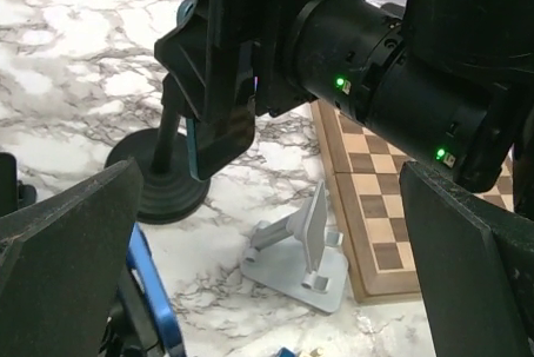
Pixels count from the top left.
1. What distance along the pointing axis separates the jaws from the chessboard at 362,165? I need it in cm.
23.6
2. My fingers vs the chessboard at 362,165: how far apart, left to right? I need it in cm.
9.7 right
